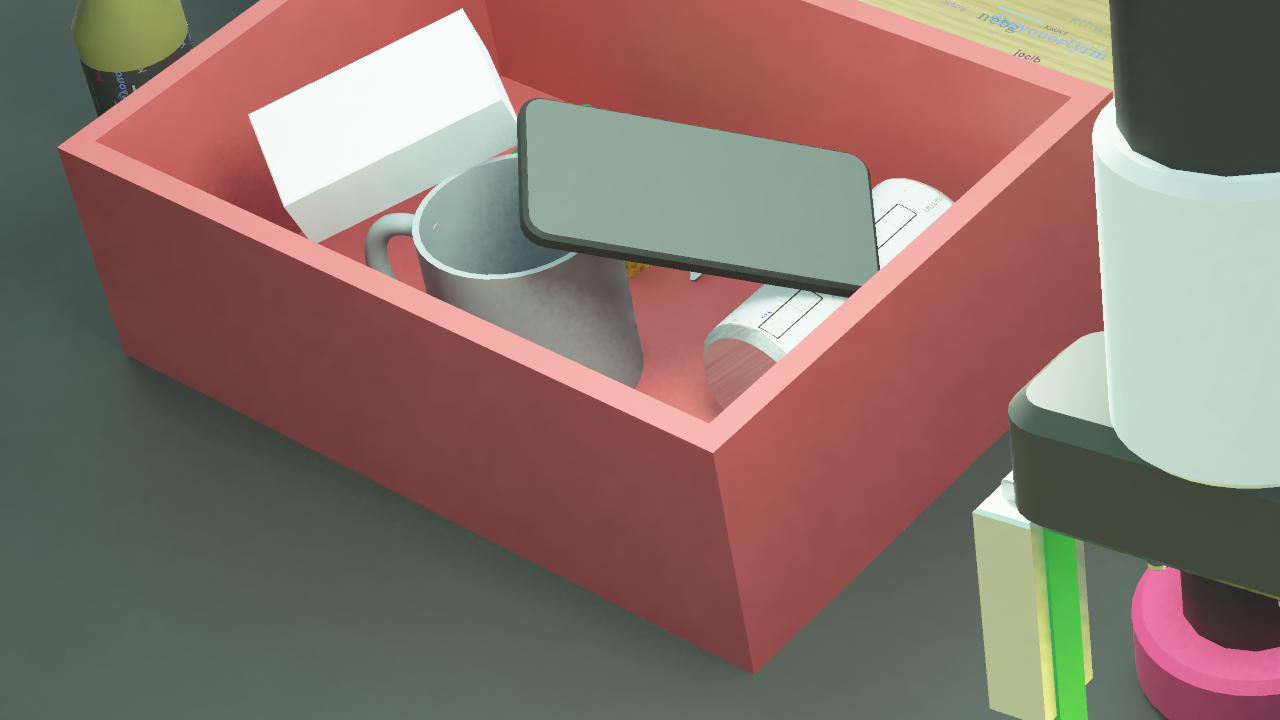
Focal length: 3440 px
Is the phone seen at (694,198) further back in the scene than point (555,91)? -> no
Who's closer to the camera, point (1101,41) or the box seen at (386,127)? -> the box seen at (386,127)
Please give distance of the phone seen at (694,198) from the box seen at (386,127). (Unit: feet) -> 0.5 ft
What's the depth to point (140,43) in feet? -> 5.3 ft
